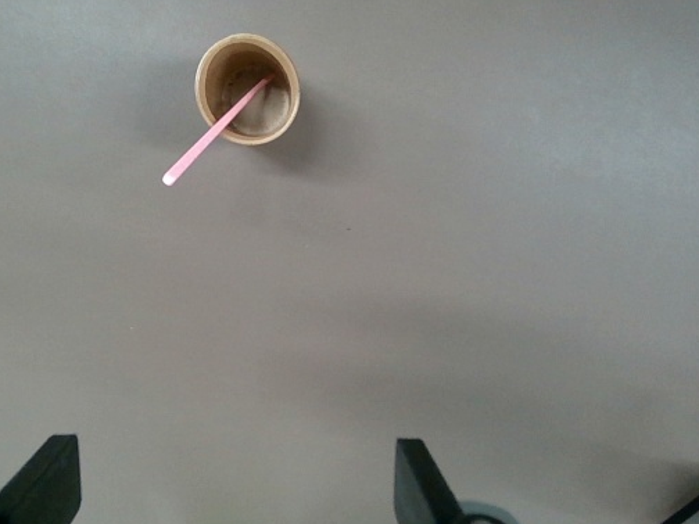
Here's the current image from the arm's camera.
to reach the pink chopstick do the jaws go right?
No.
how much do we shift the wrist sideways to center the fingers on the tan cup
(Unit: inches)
Left by 0.8 inches.
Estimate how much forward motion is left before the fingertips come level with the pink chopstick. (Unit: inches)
8.6 inches.
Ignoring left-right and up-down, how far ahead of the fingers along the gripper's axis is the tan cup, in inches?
13.1 inches.
